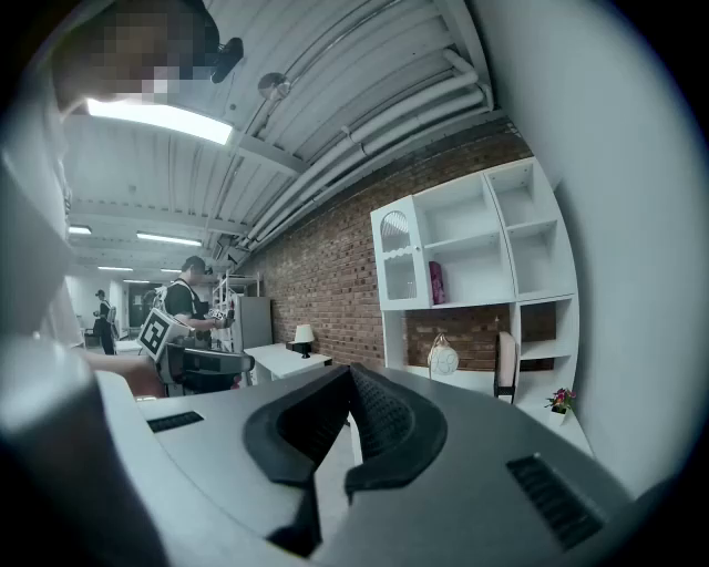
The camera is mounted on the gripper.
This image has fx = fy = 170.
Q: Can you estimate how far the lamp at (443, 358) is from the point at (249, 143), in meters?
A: 2.20 m
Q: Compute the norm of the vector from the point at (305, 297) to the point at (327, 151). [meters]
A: 1.78 m
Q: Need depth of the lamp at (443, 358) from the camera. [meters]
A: 0.61 m
